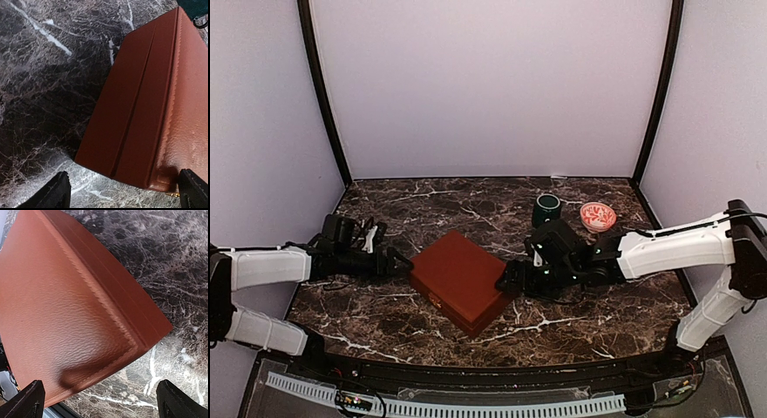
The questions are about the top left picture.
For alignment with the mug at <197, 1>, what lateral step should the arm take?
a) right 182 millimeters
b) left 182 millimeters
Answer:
a
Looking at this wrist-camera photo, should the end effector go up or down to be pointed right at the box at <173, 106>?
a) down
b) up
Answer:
b
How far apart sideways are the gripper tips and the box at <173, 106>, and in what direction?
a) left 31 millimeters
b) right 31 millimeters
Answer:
b
